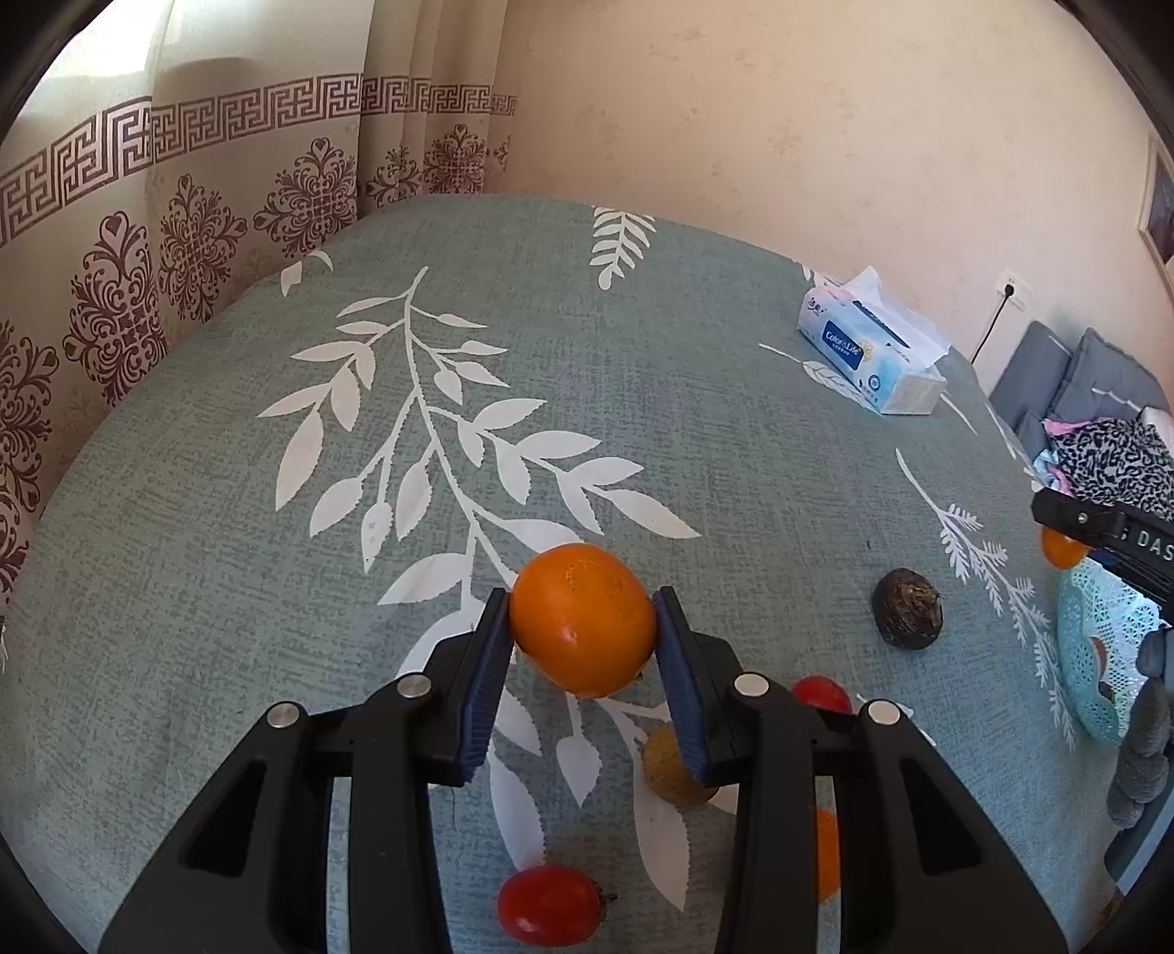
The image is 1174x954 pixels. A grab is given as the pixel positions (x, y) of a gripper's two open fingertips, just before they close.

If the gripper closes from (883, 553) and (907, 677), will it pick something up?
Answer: Yes

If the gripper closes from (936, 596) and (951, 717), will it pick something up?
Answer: No

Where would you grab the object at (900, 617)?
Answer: [[879, 558], [922, 672]]

